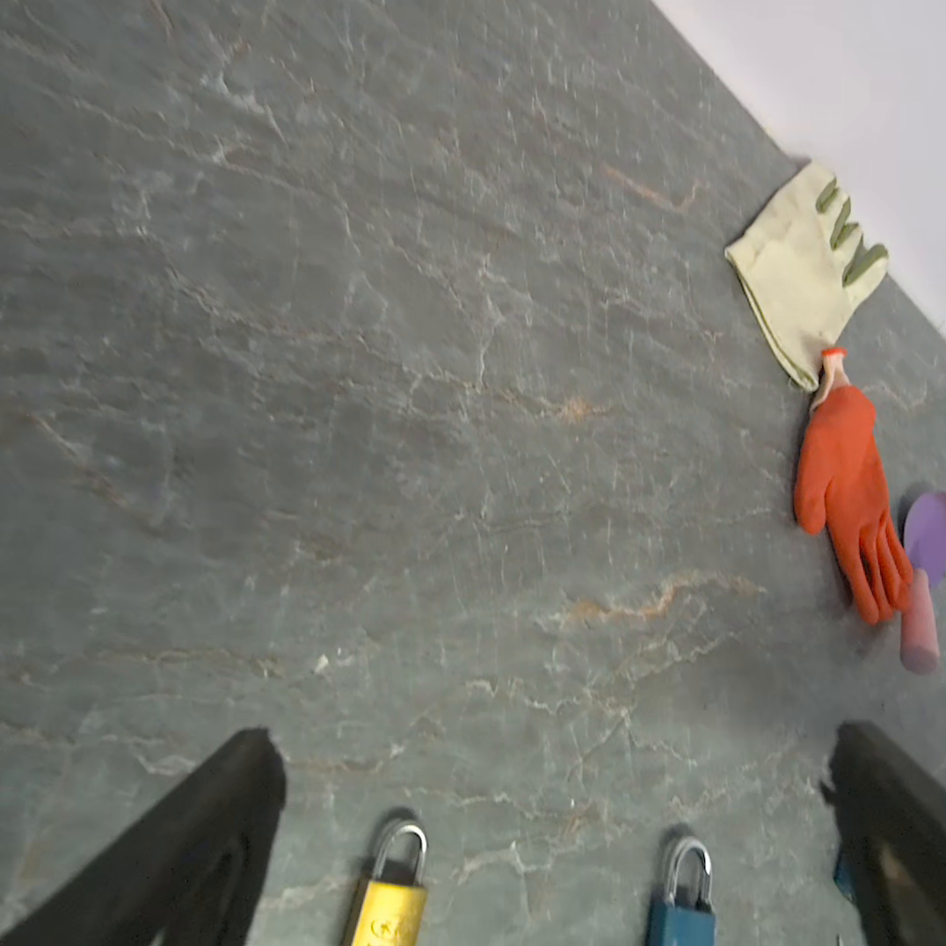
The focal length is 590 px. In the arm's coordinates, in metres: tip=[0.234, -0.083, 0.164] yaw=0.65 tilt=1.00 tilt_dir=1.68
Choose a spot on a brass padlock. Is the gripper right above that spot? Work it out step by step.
Brass padlock: pixel (389, 920)
Going straight down, the gripper lands at: (265, 707)
Offset right in the image: about 0.048 m
Offset up in the image: about -0.066 m
Image right, in the arm's axes = (cos(yaw), sin(yaw)) = (cos(0.65), sin(0.65)) = (0.796, 0.605)
Image up, in the arm's axes = (-sin(yaw), cos(yaw)) = (-0.605, 0.796)
Move = offset right * image right + offset up * image up = 0.048 * (0.796, 0.605) + (-0.066) * (-0.605, 0.796) = (0.078, -0.023) m
Goal = tip + move = (0.234, -0.083) + (0.078, -0.023) = (0.312, -0.106) m
Length of the move = sqrt(0.078^2 + (-0.023)^2) = 0.081 m
Lined up (within 0.02 m)? 0.081 >= 0.02, so no
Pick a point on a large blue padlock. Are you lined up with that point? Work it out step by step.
Large blue padlock: pixel (682, 924)
Going straight down, the gripper lands at: (265, 707)
Offset right in the image: about 0.195 m
Offset up in the image: about -0.098 m
Image right, in the arm's axes = (cos(yaw), sin(yaw)) = (cos(0.65), sin(0.65)) = (0.796, 0.605)
Image up, in the arm's axes = (-sin(yaw), cos(yaw)) = (-0.605, 0.796)
Move = offset right * image right + offset up * image up = 0.195 * (0.796, 0.605) + (-0.098) * (-0.605, 0.796) = (0.215, 0.040) m
Goal = tip + move = (0.234, -0.083) + (0.215, 0.040) = (0.449, -0.043) m
Length of the move = sqrt(0.215^2 + 0.040^2) = 0.219 m
Lined up (within 0.02 m)? 0.219 >= 0.02, so no
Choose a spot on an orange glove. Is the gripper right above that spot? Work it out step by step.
Orange glove: pixel (840, 473)
Going straight down, the gripper lands at: (265, 707)
Offset right in the image: about 0.395 m
Offset up in the image: about 0.136 m
Image right, in the arm's axes = (cos(yaw), sin(yaw)) = (cos(0.65), sin(0.65)) = (0.796, 0.605)
Image up, in the arm's axes = (-sin(yaw), cos(yaw)) = (-0.605, 0.796)
Move = offset right * image right + offset up * image up = 0.395 * (0.796, 0.605) + 0.136 * (-0.605, 0.796) = (0.232, 0.347) m
Goal = tip + move = (0.234, -0.083) + (0.232, 0.347) = (0.466, 0.264) m
Length of the move = sqrt(0.232^2 + 0.347^2) = 0.417 m
Lined up (within 0.02 m)? 0.417 >= 0.02, so no
